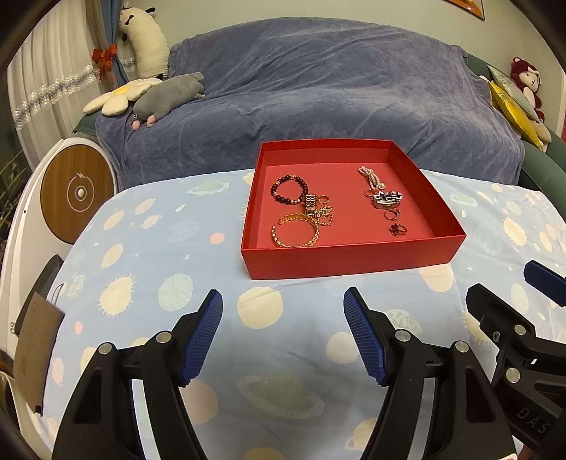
> Estimate how far the table at 149,255 lies from the point at 296,109 in the physical scene.
A: 163 cm B: 70 cm C: 107 cm D: 248 cm
B
> Estimate how far the jewelry at 301,212 lies from the red box at 350,258 in the physical scene.
A: 23 cm B: 11 cm
B
> Estimate how far the point at 464,229 lies from the point at 249,348 in the physical scene.
A: 73 cm B: 111 cm C: 32 cm D: 48 cm
C
> Estimate how far the point at 374,373 lies from the point at 407,306 in the physical scene.
A: 23 cm B: 35 cm C: 15 cm D: 10 cm
C
